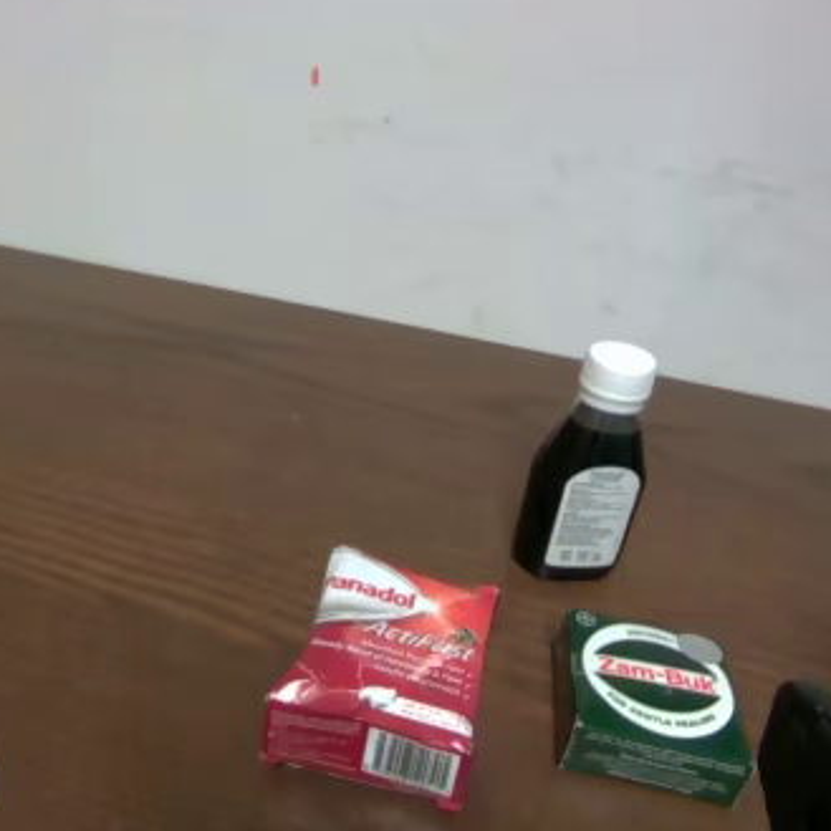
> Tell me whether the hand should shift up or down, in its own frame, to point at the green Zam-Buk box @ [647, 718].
down
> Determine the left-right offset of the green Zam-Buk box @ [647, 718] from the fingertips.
103 mm right
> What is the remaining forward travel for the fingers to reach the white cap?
245 mm
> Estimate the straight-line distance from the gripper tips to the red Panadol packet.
180 mm
